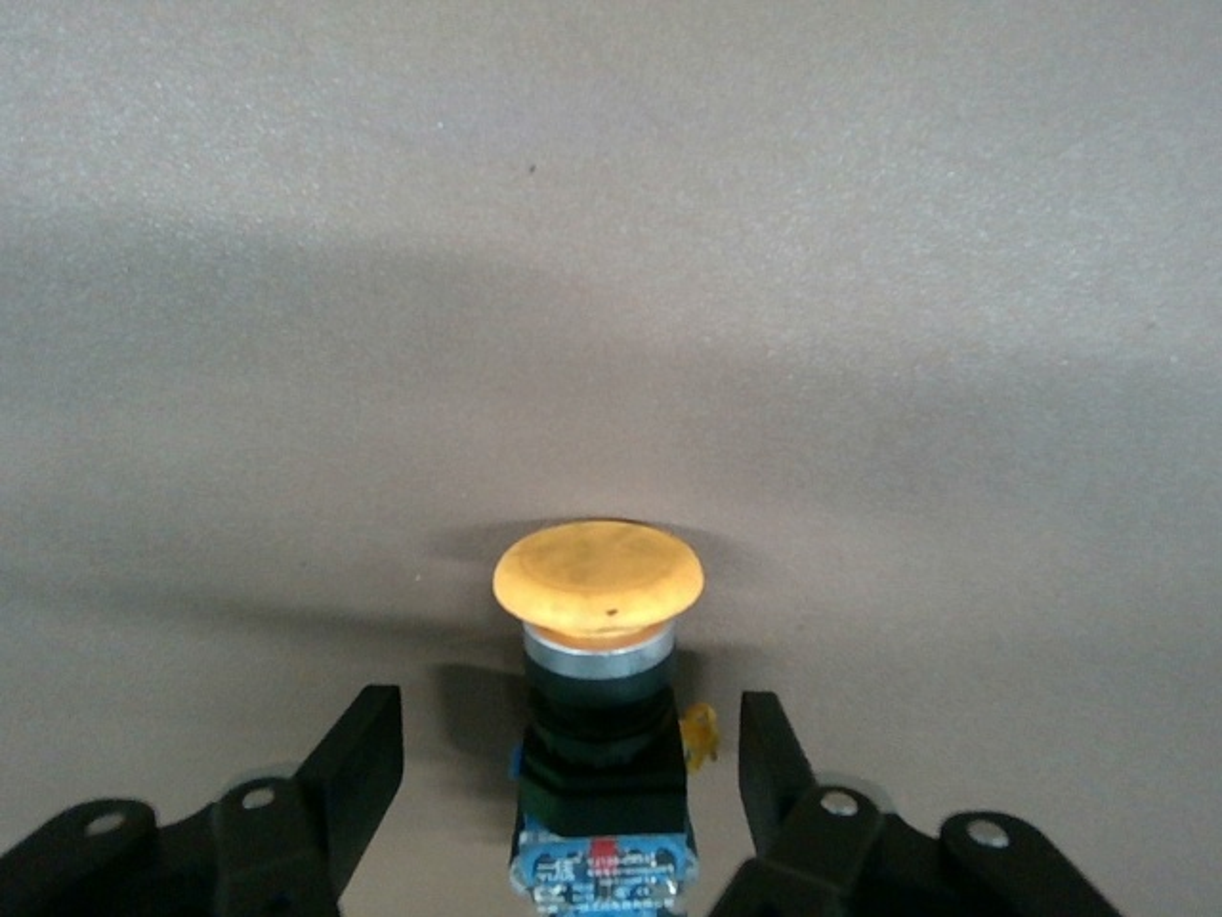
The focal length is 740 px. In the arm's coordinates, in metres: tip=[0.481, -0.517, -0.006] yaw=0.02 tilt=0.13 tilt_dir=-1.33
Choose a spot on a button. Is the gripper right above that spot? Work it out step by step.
Button: pixel (596, 660)
Spot straight below the gripper: (570, 746)
Offset right in the picture ≈ 0.007 m
Offset up in the picture ≈ 0.035 m
Picture right, in the arm's axes = (cos(yaw), sin(yaw)) = (cos(0.02), sin(0.02)) = (1.000, 0.020)
Picture up, in the arm's axes = (-sin(yaw), cos(yaw)) = (-0.020, 1.000)
Move = offset right × picture right + offset up × picture up = 0.007 × (1.000, 0.020) + 0.035 × (-0.020, 1.000) = (0.006, 0.035) m
New position = tip + move = (0.481, -0.517) + (0.006, 0.035) = (0.487, -0.482) m
Length of the move = √(0.006² + 0.035²) = 0.036 m
Lined up (within 0.02 m)? 0.036 ≥ 0.02, so no
